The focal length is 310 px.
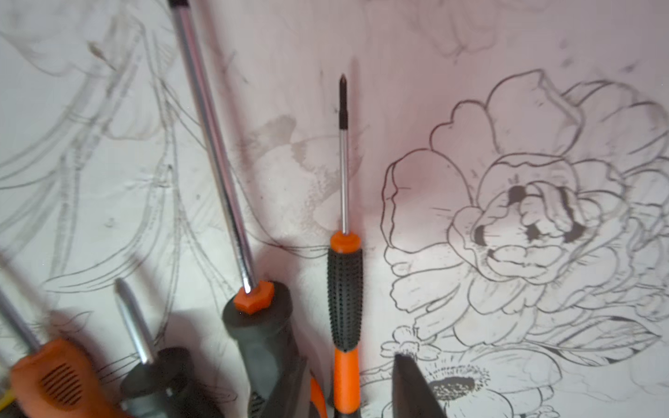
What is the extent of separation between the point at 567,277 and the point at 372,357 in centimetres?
8.8

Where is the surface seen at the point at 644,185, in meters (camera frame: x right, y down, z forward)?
(0.111, -0.008, 0.106)

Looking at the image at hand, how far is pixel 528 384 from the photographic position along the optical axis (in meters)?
0.146

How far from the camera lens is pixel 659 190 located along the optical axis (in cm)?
10.7

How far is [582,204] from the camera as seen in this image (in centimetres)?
11.0

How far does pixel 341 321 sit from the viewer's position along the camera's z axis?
12.0 centimetres

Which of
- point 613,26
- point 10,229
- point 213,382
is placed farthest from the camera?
point 213,382

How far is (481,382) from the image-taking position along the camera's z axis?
0.146 m

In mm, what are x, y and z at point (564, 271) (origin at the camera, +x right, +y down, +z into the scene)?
(92, 23, 121)

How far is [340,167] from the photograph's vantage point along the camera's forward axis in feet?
0.358

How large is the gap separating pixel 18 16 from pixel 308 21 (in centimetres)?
8.7

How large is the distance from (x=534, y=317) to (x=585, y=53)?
9.7cm

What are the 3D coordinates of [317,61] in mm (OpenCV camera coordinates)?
(-5, -43, 97)

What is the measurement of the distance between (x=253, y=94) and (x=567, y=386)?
182 mm

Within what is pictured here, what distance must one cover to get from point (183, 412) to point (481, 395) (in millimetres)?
132

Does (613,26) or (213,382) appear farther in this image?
(213,382)

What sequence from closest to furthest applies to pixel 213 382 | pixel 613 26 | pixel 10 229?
pixel 613 26 < pixel 10 229 < pixel 213 382

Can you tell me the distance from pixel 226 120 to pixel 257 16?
0.103 ft

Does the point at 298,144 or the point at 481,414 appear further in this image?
the point at 481,414

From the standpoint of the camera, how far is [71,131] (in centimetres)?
11.0

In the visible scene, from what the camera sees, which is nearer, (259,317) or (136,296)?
(259,317)

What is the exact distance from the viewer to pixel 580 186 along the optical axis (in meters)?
0.108

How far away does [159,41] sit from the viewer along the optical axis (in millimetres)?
97
